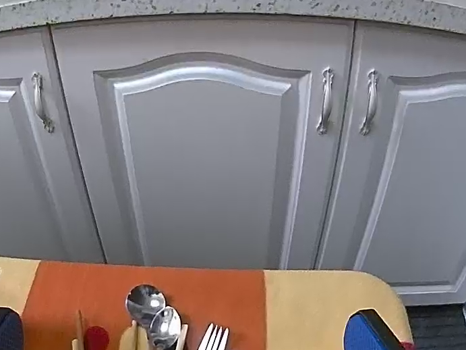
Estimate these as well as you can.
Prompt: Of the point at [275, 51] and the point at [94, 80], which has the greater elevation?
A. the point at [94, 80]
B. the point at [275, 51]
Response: B

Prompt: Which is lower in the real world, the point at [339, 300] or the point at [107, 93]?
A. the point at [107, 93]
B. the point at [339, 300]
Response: B

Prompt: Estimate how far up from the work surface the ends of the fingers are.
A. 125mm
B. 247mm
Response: B

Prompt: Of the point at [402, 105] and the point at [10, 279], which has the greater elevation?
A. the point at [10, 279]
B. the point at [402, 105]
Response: B

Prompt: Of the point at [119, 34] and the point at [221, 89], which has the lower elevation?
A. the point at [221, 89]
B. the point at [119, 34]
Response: A

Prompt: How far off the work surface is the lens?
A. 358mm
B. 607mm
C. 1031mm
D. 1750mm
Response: A

